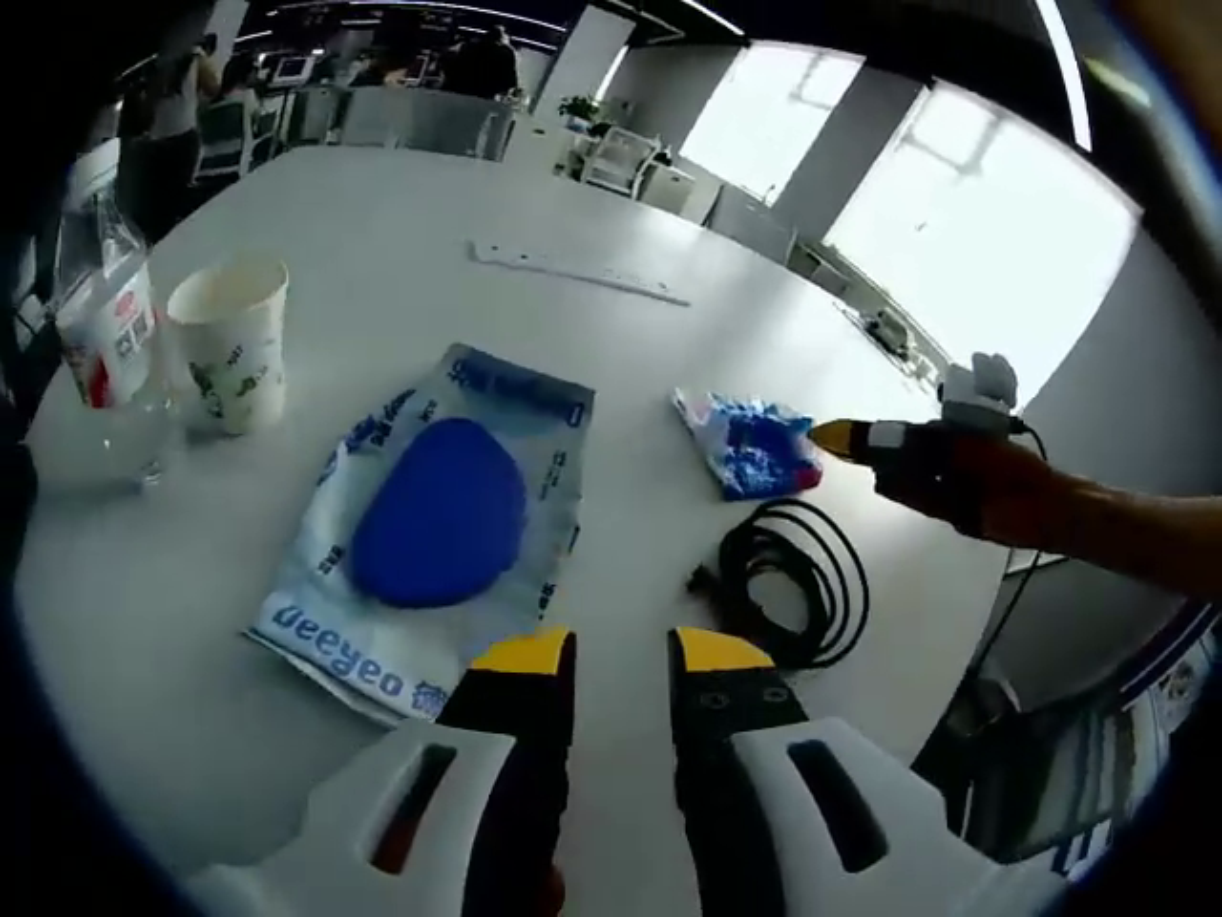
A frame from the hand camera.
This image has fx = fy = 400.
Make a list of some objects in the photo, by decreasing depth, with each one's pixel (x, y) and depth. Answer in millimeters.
1. white chair: [619, 161], 2600 mm
2. white chair: [736, 214], 1293 mm
3. white plastic strip: [497, 253], 387 mm
4. blue and white packet: [757, 449], 324 mm
5. coiled black cable: [751, 549], 243 mm
6. blue oval object: [447, 518], 173 mm
7. blue and white packet: [390, 665], 121 mm

